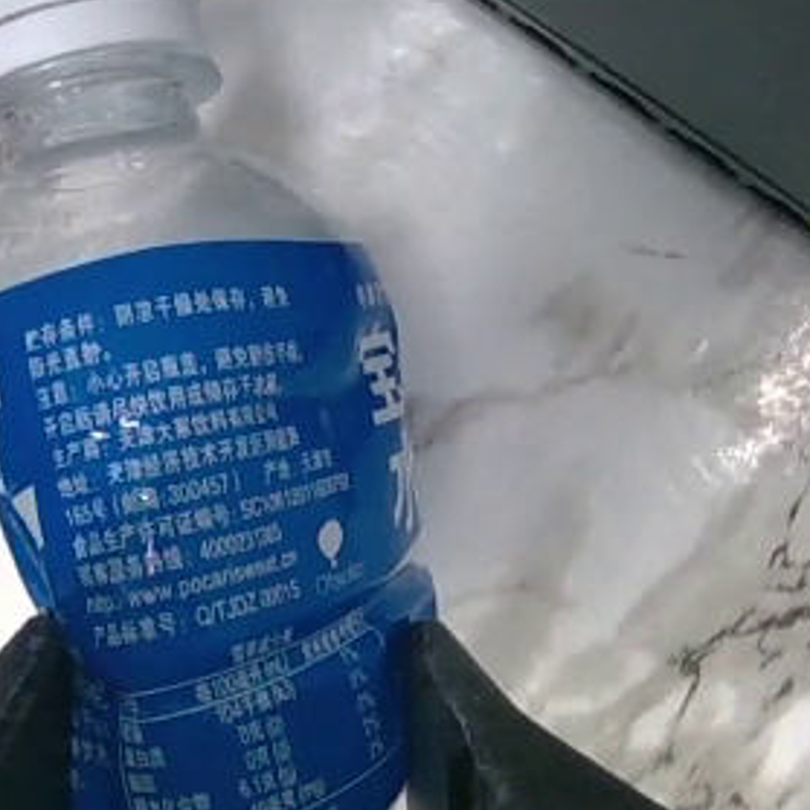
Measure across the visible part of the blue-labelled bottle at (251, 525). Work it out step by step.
Physical span ≈ 5.2 cm
Edges: (15, 556), (413, 504)
Apparent span = √((413 - 15)² + (556 - 504)²) = 401 px
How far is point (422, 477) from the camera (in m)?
0.201
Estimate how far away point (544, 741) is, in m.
0.101
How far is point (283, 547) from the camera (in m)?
0.138
